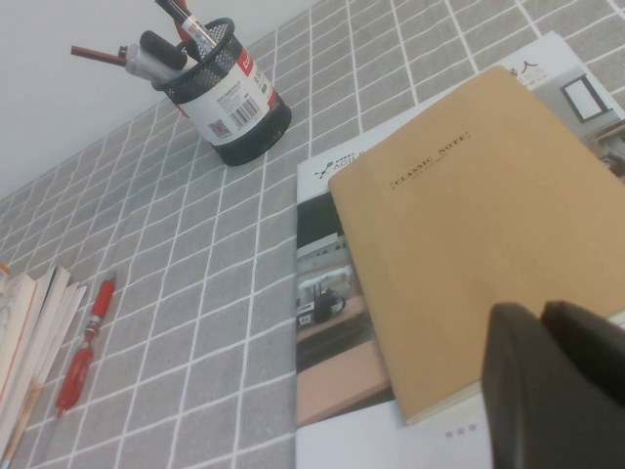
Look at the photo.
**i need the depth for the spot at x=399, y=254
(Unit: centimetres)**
Somewhere near 33.6 centimetres.

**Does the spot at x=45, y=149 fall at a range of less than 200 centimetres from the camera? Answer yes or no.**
yes

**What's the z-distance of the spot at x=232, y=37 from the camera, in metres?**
It's 0.498 metres away.

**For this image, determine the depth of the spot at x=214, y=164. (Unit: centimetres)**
I'd say 58.2 centimetres.

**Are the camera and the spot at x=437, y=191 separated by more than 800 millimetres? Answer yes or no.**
no

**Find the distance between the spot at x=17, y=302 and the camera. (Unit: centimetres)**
About 55.4 centimetres from the camera.

